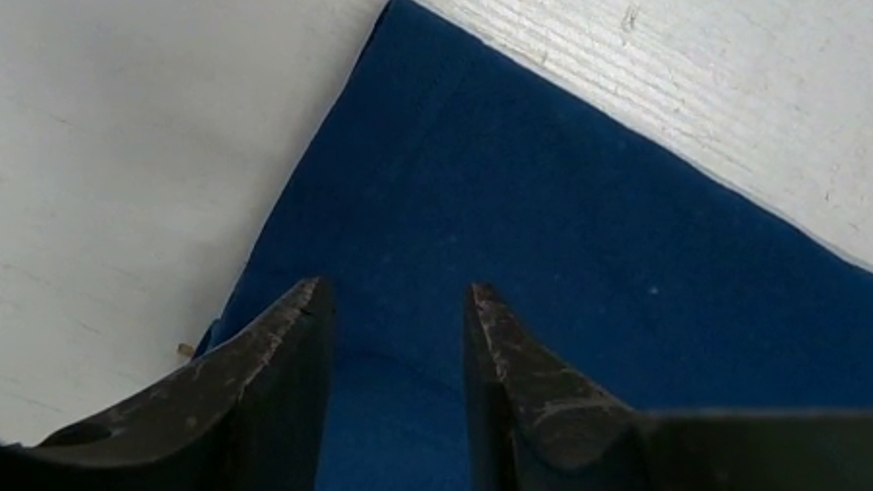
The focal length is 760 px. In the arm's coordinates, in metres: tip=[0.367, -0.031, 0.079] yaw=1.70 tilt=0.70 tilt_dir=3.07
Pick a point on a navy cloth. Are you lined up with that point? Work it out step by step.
Navy cloth: at (451, 171)
Where the gripper would land if lowered straight down: (367, 229)
Offset right in the image ≈ 0.023 m
Offset up in the image ≈ 0.015 m
Image right, in the arm's axes = (cos(yaw), sin(yaw)) = (cos(1.70), sin(1.70)) = (-0.129, 0.992)
Image up, in the arm's axes = (-sin(yaw), cos(yaw)) = (-0.992, -0.129)
Move = offset right × image right + offset up × image up = 0.023 × (-0.129, 0.992) + 0.015 × (-0.992, -0.129) = (-0.018, 0.021) m
Goal = tip + move = (0.367, -0.031) + (-0.018, 0.021) = (0.349, -0.010) m
Length of the move = √((-0.018)² + 0.021²) = 0.028 m
Lined up (within 0.02 m)? 0.028 ≥ 0.02, so no
